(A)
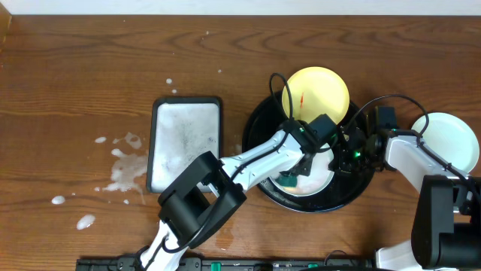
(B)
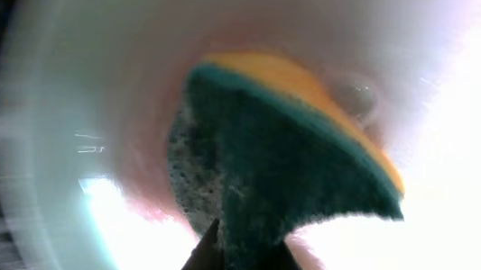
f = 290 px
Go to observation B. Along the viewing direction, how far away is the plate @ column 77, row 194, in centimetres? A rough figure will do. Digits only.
9

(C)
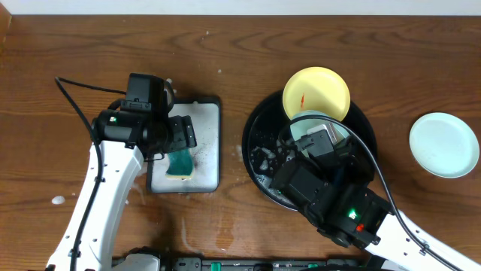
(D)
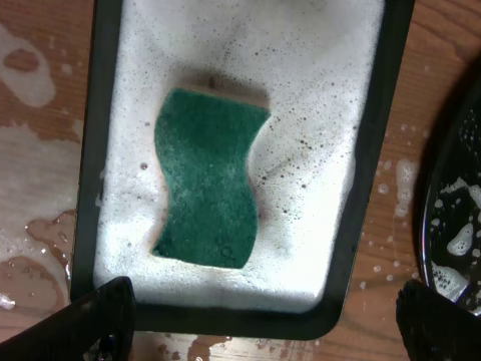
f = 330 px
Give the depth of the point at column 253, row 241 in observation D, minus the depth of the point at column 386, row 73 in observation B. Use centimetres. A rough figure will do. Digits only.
15

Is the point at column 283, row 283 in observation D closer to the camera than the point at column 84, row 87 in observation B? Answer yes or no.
no

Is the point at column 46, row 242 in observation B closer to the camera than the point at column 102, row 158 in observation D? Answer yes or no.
yes

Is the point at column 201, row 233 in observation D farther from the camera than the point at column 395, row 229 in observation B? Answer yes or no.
yes

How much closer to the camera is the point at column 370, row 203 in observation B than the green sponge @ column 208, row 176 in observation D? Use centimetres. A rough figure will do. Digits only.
13

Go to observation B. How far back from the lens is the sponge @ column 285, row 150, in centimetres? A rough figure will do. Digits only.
8

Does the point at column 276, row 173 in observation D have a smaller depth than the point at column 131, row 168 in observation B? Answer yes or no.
no

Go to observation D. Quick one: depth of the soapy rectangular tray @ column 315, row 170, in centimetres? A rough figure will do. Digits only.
24

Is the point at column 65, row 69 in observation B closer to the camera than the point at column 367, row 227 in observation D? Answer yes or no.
yes

